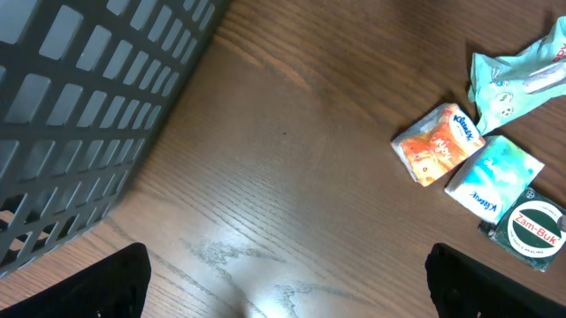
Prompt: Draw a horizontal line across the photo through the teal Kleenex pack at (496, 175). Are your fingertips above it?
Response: no

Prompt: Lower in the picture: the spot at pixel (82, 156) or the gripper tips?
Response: the gripper tips

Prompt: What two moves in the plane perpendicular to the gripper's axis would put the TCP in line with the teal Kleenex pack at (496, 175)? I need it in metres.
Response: 0.203 to the right; 0.061 down

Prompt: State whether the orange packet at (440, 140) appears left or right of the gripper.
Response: right

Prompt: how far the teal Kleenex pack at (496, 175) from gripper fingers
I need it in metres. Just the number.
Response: 0.271

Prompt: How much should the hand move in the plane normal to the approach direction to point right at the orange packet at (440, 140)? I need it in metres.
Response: 0.149 to the right; 0.031 down

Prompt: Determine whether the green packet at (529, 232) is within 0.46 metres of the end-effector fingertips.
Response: yes

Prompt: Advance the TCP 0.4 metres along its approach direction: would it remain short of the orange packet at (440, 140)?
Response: no

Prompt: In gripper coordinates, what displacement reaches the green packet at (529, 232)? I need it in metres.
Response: 0.239 to the right; 0.114 down; 0.148 forward

